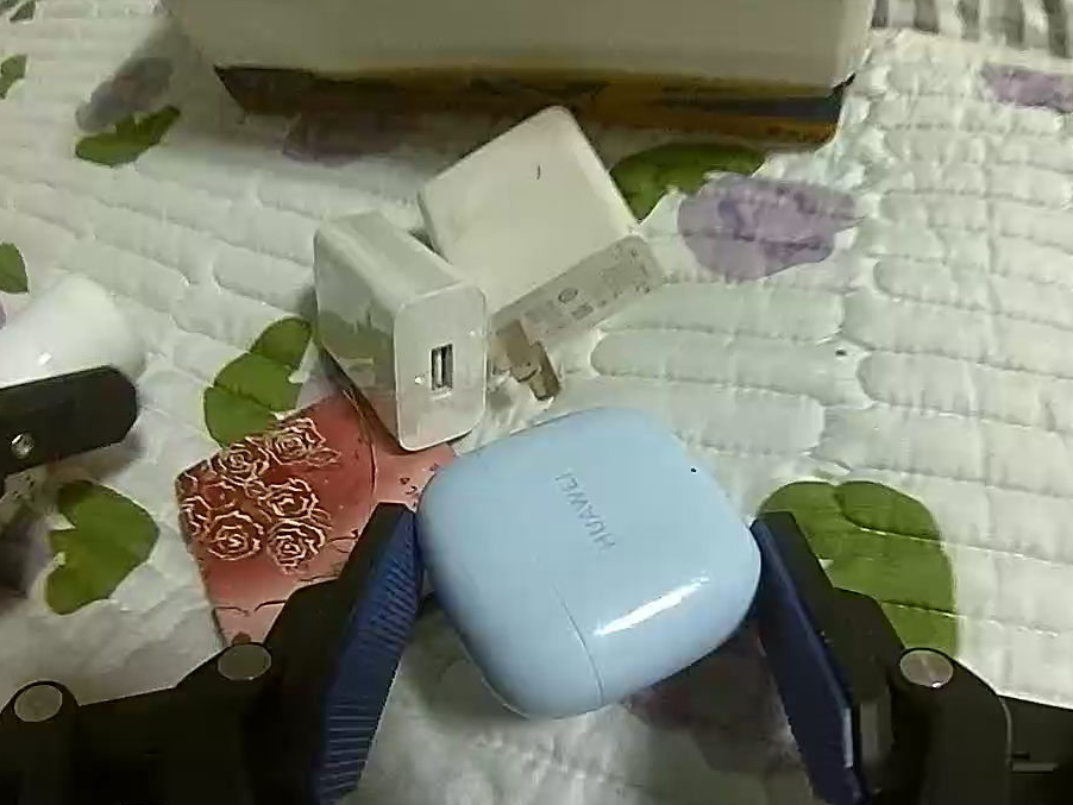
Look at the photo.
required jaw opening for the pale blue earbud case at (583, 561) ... 4.3cm
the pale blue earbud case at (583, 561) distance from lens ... 9.7cm
